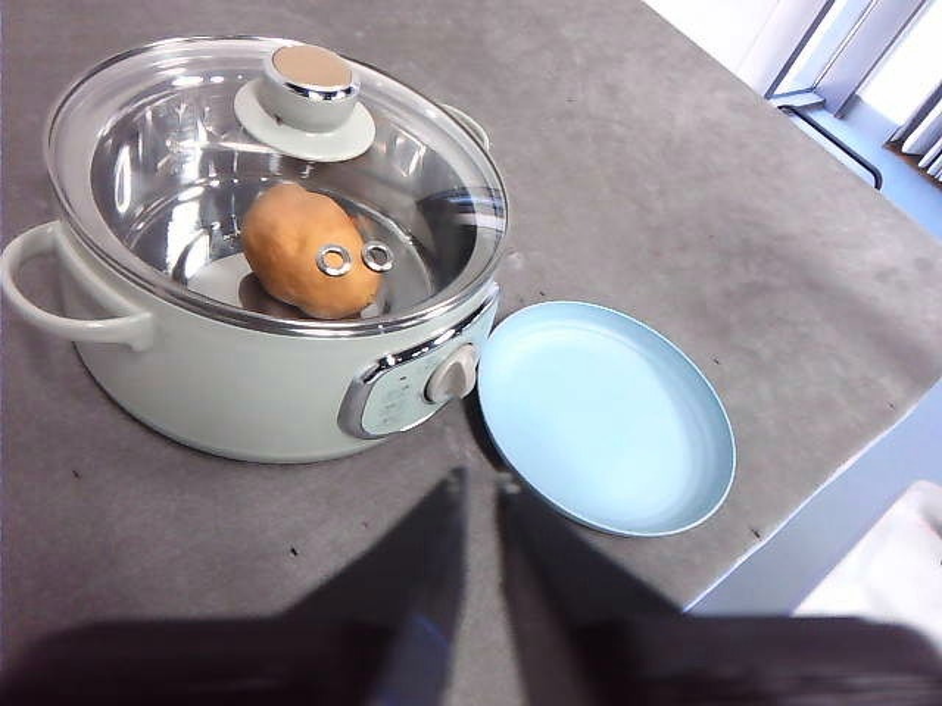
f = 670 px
The orange-brown potato sits toward which compass direction, east or west, if this photo was taken with the camera level and looking south?
Answer: east
If you slide a card upward over the picture from the bottom, which of the orange-brown potato or the knob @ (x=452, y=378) disappears later?
Answer: the orange-brown potato
Suppose the orange-brown potato slid a tiny bit right within the picture. Would its on-screen distance from the knob grow?
Answer: no
Which is nearer to bumping into the top border of the picture: the knob or the orange-brown potato?
Answer: the orange-brown potato
